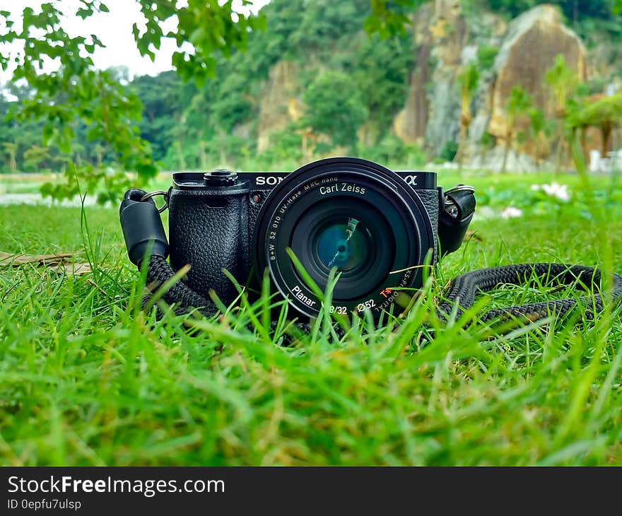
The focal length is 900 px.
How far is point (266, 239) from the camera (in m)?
0.374
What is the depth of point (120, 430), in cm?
25.9
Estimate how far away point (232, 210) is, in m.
0.387
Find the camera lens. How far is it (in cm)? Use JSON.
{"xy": [343, 236], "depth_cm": 38.0}
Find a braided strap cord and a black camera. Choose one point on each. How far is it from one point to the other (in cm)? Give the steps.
Braided strap cord: at (191, 297), depth: about 36.4 cm
Black camera: at (310, 228), depth: about 37.7 cm
Difference in the image plane: about 5.5 cm
Depth difference = 37.7 - 36.4 = 1.3 cm
Total distance = sqrt(difference in the image plane^2 + depth difference^2) = sqrt(5.5^2 + 1.3^2) = 5.7 cm
